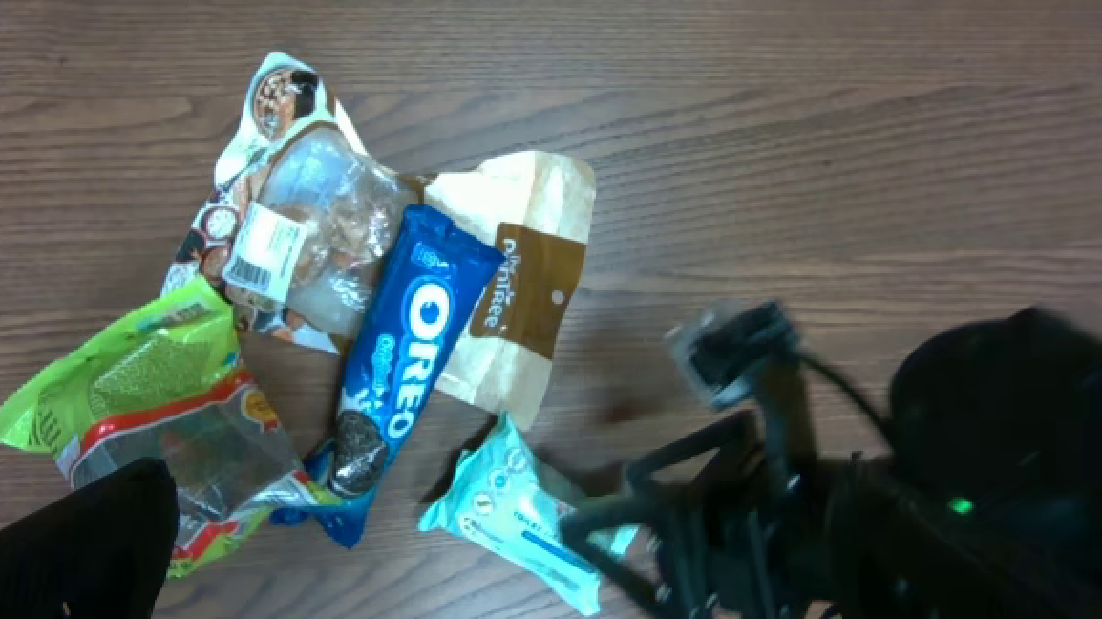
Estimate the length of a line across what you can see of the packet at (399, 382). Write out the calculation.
Actual span ≈ 4.7 cm
Edge pixels: (350, 357), (428, 397)
Span in the image = √((428 - 350)² + (397 - 357)²) = 88 px
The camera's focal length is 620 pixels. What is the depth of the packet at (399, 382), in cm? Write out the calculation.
Depth = focal length × actual span / span in the image = 620 × 4.7 / 88 = 33.1 cm
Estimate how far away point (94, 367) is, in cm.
30.3
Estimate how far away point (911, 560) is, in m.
0.066
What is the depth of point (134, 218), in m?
0.359
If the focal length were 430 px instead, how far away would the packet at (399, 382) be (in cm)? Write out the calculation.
Depth = focal length × actual span / span in the image = 430 × 4.7 / 88 = 23.0 cm
